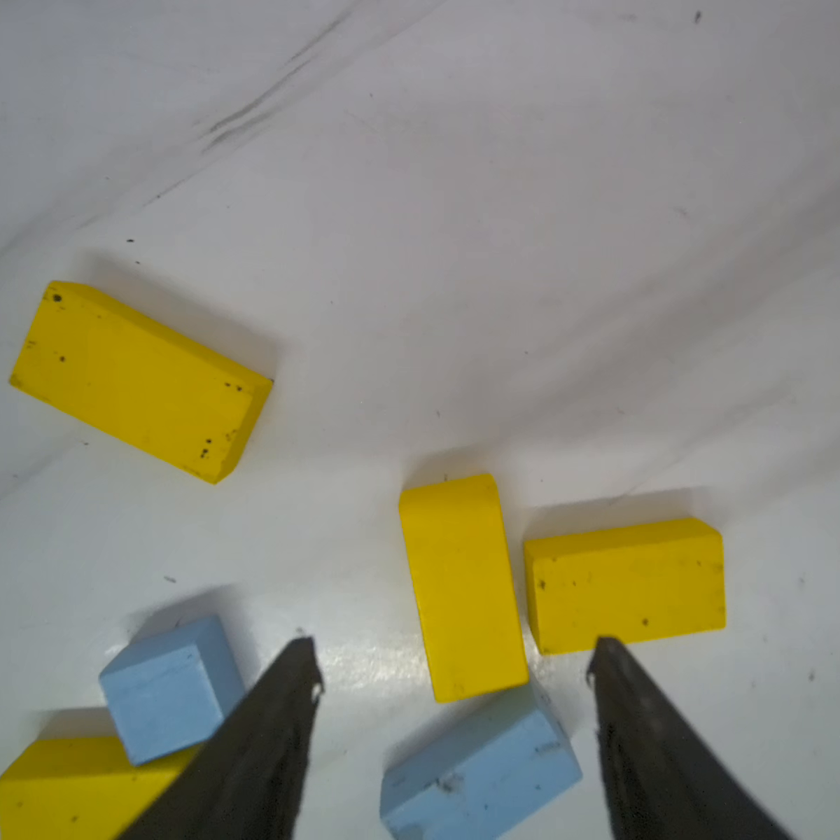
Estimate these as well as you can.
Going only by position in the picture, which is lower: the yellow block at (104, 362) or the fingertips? the fingertips
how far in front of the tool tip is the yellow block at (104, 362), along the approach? around 56 millimeters
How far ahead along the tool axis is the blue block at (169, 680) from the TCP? around 26 millimeters
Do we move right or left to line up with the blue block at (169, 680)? left
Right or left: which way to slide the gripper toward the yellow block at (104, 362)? left
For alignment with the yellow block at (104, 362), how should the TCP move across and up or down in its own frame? left by 95 millimeters and up by 40 millimeters
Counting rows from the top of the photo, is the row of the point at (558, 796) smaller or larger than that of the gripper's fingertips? larger
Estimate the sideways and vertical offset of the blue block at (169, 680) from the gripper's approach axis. left by 83 millimeters and down by 42 millimeters
